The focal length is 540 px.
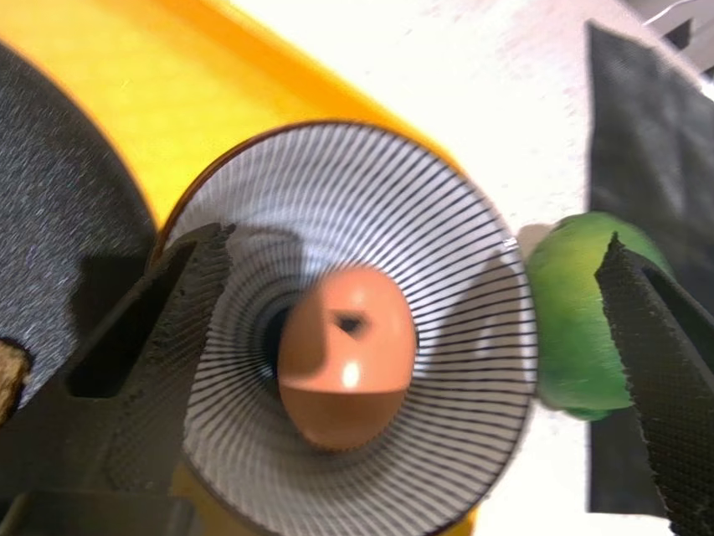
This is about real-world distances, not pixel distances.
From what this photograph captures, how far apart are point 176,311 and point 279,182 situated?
6.8cm

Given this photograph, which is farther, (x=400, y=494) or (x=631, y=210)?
(x=631, y=210)

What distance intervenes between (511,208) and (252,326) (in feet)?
0.503

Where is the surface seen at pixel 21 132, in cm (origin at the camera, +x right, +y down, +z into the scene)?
(-9.8, -3.9, 15.8)

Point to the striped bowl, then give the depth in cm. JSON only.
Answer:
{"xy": [467, 358], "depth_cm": 17.2}

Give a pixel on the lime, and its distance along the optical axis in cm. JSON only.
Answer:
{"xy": [569, 312], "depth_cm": 20.3}

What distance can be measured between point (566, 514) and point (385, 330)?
0.148 meters

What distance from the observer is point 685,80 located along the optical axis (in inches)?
14.42

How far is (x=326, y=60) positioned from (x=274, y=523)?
7.23 inches

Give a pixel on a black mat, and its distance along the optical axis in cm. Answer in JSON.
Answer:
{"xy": [696, 188], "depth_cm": 34.3}

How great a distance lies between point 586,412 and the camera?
0.255 m

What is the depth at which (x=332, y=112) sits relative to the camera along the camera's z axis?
0.223m

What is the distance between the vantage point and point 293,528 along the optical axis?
0.412ft

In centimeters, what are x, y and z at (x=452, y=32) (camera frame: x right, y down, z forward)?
(4.8, -11.9, 27.4)

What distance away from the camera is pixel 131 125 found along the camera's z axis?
188 millimetres

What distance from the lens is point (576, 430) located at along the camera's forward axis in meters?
0.251

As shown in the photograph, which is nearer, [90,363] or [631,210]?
[90,363]

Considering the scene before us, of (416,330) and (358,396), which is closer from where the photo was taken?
(358,396)

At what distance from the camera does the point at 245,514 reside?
0.398 ft

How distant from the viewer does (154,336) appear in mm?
85
